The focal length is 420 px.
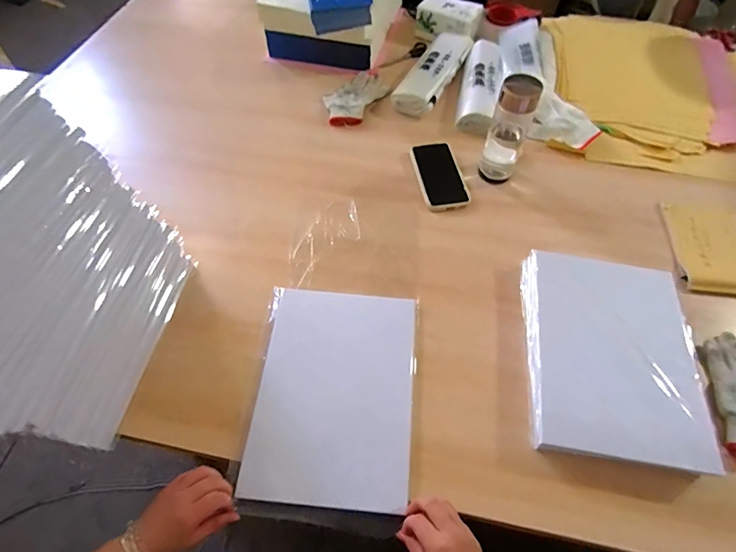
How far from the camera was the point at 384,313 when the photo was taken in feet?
2.090

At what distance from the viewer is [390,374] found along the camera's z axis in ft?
1.936

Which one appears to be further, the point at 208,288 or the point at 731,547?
the point at 208,288

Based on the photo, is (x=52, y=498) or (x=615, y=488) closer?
(x=615, y=488)

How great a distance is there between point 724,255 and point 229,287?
0.828 metres

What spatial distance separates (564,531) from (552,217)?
1.654 ft

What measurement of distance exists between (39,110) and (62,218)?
103 millimetres

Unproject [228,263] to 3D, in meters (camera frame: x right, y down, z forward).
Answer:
(-0.233, -0.022, 0.704)

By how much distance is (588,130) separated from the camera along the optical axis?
845 millimetres

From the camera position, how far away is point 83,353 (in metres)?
0.491

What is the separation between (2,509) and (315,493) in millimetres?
1170

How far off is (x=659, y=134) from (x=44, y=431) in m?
1.151

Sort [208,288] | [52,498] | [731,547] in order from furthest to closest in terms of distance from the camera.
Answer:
[52,498]
[208,288]
[731,547]

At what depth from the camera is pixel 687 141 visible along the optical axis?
87.2 cm

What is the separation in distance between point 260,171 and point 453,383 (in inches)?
21.91

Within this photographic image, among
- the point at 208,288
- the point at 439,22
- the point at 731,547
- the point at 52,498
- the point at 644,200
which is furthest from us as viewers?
the point at 52,498

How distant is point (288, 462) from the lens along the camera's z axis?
1.757 ft

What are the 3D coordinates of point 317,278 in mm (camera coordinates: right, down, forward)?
(-83, 4, 681)

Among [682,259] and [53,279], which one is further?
[682,259]

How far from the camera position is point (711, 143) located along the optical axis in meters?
0.865

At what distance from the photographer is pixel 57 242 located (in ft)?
1.408

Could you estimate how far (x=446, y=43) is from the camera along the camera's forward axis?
0.998 meters

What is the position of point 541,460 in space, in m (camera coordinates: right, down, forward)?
(0.220, 0.234, 0.535)
